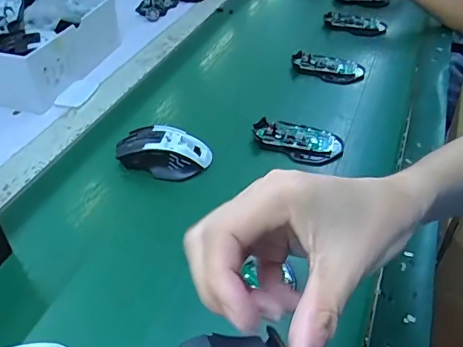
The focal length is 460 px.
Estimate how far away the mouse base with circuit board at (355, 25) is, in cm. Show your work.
Endpoints: (323, 20), (386, 29)
True size ≈ 12.2 cm
Size in pixels = √((386 - 323)² + (29 - 20)²) = 64 px
Distance from the camera = focal length × true size / size in pixels = 460 × 12.2 / 64 = 87.7 cm
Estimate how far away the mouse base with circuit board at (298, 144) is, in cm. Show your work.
Endpoints: (252, 132), (342, 154)
True size ≈ 12.1 cm
Size in pixels = √((342 - 252)² + (154 - 132)²) = 93 px
Distance from the camera = focal length × true size / size in pixels = 460 × 12.1 / 93 = 59.8 cm
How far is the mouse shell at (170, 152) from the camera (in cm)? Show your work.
Endpoints: (123, 138), (207, 167)
True size ≈ 10.9 cm
Size in pixels = √((207 - 123)² + (167 - 138)²) = 89 px
Distance from the camera = focal length × true size / size in pixels = 460 × 10.9 / 89 = 56.3 cm
